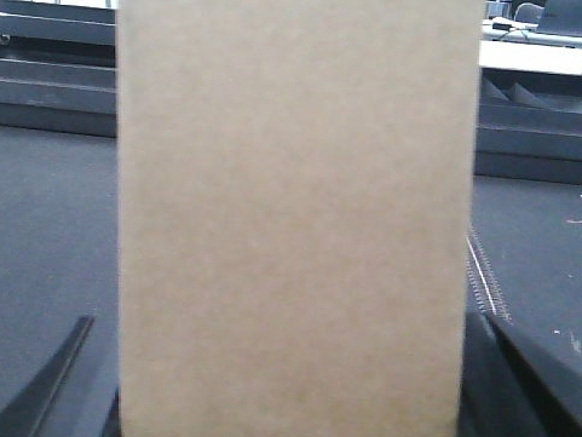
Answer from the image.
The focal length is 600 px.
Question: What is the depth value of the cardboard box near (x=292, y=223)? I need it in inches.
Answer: approximately 3.4 in

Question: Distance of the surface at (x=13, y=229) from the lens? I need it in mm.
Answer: approximately 672 mm

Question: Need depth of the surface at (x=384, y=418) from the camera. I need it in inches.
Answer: approximately 3.6 in

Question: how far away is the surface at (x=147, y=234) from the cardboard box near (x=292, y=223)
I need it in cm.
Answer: approximately 2.1 cm

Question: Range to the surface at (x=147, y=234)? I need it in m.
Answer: approximately 0.086 m

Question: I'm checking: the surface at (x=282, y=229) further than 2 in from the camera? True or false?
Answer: true

